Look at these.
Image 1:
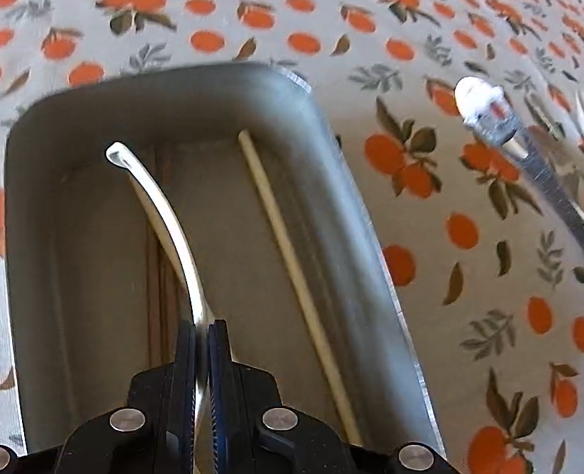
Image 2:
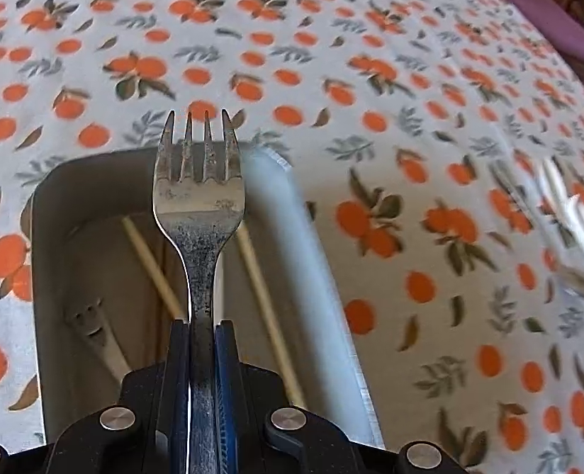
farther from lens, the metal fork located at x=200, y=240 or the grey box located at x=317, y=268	grey box
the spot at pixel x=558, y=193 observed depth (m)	0.35
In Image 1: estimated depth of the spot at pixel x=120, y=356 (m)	0.16
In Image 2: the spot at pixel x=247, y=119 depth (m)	0.30
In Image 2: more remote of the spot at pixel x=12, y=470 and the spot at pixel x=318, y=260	spot at pixel x=318, y=260
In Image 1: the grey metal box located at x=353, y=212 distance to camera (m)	0.16
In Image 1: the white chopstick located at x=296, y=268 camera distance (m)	0.19
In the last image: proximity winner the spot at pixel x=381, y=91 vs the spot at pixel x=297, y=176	spot at pixel x=297, y=176
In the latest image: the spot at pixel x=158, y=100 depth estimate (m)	0.29
